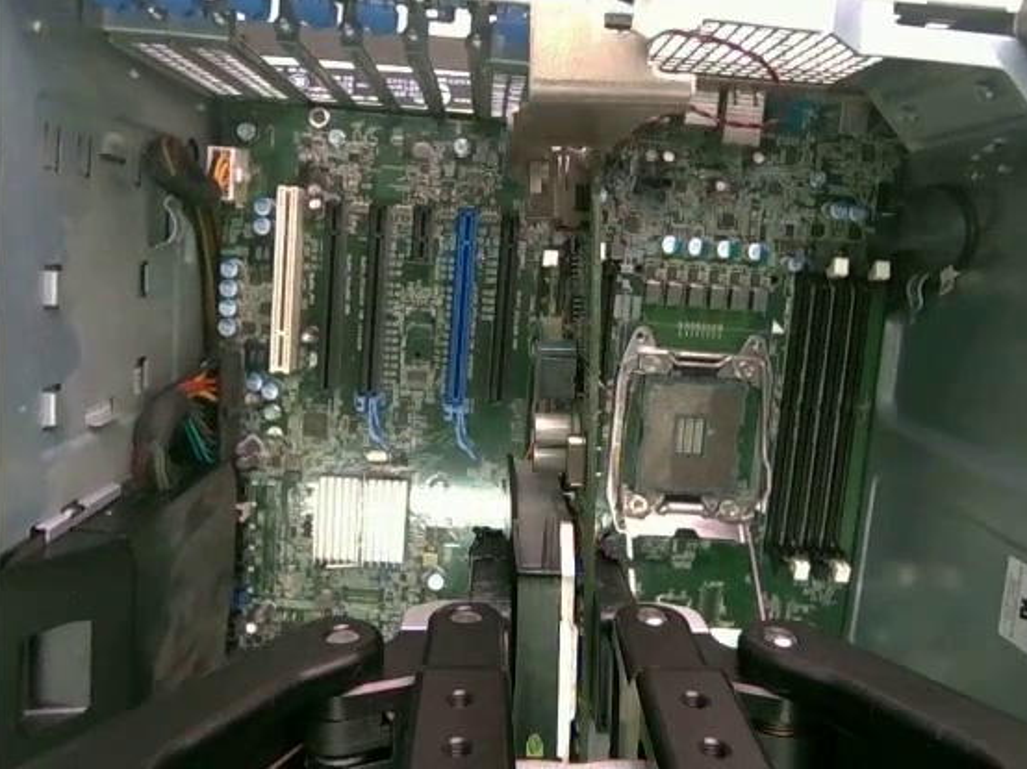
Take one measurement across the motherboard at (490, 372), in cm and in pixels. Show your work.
Physical size ≈ 30.4 cm
Edges: (246, 375), (872, 369)
Size in the image = sqrt((872 - 246)^2 + (375 - 369)^2) = 626 px
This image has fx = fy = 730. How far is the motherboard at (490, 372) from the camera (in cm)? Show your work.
Distance from the camera = focal length * physical size / size in the image = 730 * 30.4 / 626 = 35.5 cm
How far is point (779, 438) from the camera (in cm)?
35.8
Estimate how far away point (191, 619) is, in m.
0.291
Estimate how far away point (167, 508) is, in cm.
26.7
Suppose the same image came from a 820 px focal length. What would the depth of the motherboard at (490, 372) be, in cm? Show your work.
Distance from the camera = focal length * physical size / size in the image = 820 * 30.4 / 626 = 39.8 cm
